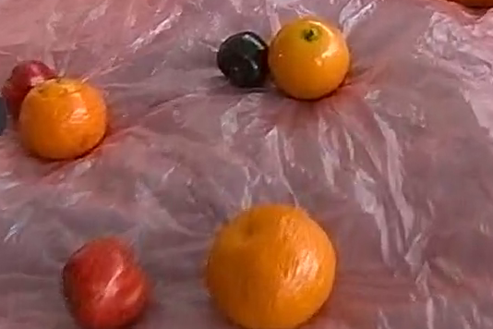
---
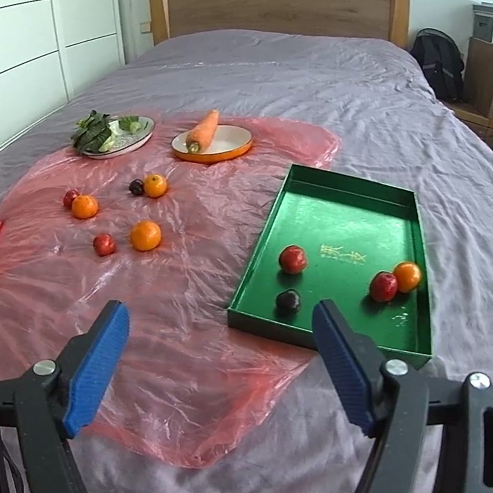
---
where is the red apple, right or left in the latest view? Right.
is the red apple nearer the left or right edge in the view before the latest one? Left.
